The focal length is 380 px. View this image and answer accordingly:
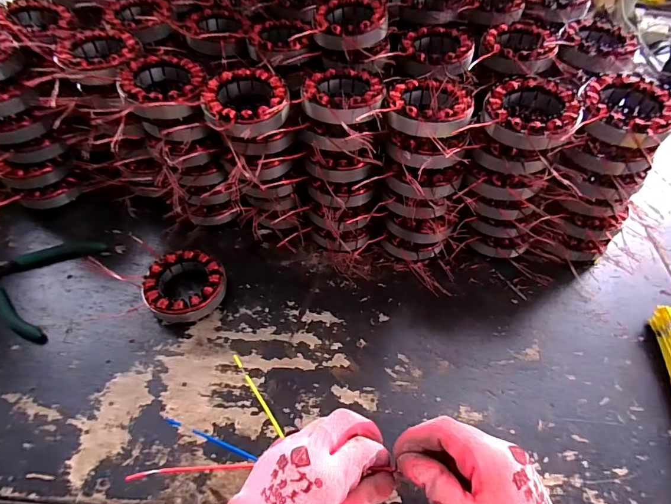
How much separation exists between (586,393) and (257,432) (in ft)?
1.07

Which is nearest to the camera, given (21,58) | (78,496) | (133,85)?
(78,496)

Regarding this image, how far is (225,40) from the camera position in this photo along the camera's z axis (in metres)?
0.48

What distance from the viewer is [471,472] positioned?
0.815ft

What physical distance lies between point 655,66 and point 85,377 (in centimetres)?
108.9

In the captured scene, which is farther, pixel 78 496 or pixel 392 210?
pixel 392 210

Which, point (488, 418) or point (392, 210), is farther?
point (392, 210)

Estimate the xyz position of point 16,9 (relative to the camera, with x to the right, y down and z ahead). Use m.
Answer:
(-0.398, -0.304, 0.483)

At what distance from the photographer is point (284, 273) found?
18.86 inches

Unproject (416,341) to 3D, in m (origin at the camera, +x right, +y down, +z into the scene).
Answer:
(0.088, 0.098, 0.419)

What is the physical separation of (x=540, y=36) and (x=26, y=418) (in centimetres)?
69.6

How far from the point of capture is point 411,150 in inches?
15.23

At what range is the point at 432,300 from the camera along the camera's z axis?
1.474 ft

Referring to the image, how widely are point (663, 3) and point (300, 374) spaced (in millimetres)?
1263

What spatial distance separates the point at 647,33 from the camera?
80.8 centimetres

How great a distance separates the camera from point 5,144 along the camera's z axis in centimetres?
46.0

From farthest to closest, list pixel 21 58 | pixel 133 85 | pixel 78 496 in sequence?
pixel 21 58 > pixel 133 85 > pixel 78 496

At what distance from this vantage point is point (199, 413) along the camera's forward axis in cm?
36.6

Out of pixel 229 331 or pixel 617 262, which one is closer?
pixel 229 331

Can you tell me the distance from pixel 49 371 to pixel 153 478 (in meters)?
0.16

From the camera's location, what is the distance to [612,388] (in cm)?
38.6

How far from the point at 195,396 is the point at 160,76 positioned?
1.125 ft

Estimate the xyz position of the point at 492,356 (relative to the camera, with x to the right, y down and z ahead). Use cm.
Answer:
(16.7, 11.2, 40.9)
